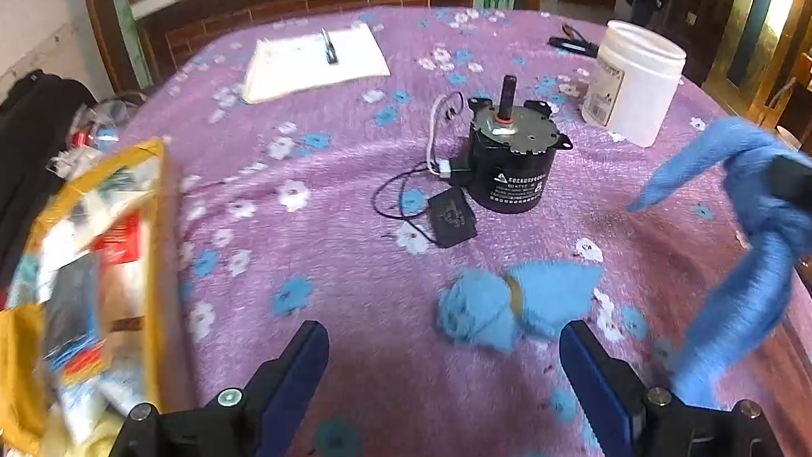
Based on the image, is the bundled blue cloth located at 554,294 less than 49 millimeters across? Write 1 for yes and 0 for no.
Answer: 1
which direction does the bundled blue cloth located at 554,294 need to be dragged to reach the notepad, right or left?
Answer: left
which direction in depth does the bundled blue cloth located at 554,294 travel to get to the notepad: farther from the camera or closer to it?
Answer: farther
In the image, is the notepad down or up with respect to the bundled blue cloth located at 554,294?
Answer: up
